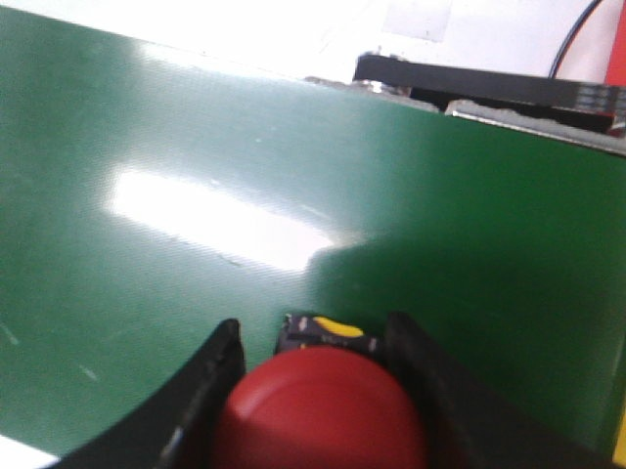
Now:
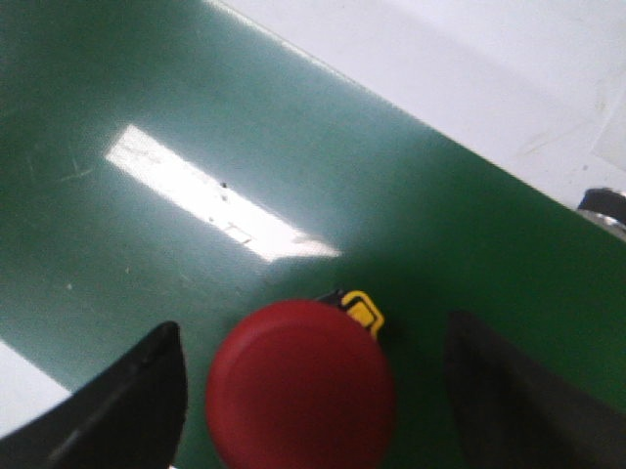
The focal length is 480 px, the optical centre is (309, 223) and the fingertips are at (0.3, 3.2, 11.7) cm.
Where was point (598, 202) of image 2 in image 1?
[365, 69]
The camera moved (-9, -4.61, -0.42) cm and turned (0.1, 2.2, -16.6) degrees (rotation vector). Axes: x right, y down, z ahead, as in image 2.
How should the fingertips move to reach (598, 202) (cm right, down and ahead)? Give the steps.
In image 1: (365, 69)
Lens distortion: small
Without the rotation = (365, 69) rotated by (-0.1, -2.2, 16.6) degrees = (388, 90)
Parallax in x = 388 - 598 = -210 px
Pixels from centre = 388 - 309 = 79 px
Depth = (focal length · move right - pixels from centre · move ahead) / parallax = (480 · (-9) - 79 · (-0.42)) / (-210) = (-4320 - (-33.18)) / (-210) = -4286.82 / (-210) = 20.4 cm
Right of the camera ≈ 12.1 cm
Down from the camera ≈ -0.9 cm
Offset = (right, down, depth) - fingertips = (12.1, -0.9, 20.4) - (0.3, 3.2, 11.7) = (11.8, -4.1, 8.7) cm
Between the fingers? no
